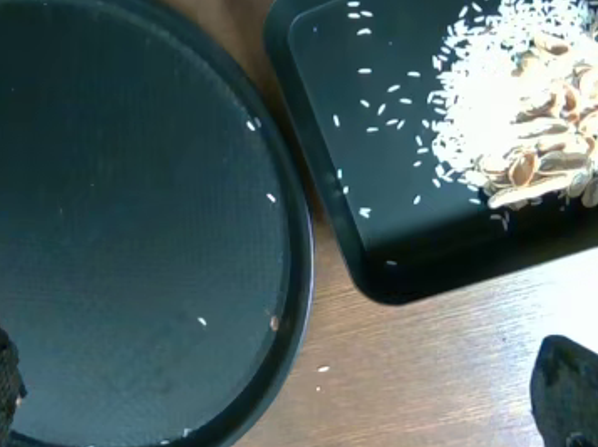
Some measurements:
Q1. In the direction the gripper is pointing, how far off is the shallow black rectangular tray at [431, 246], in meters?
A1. Counting only the direction the gripper points, the shallow black rectangular tray at [431, 246] is ahead of the jaw tips by 0.214 m.

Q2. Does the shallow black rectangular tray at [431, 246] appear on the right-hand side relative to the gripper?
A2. Yes

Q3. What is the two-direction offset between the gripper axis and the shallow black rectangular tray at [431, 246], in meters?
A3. Aligning the claw with the shallow black rectangular tray at [431, 246] in the gripper frame takes 0.098 m right and 0.116 m down.

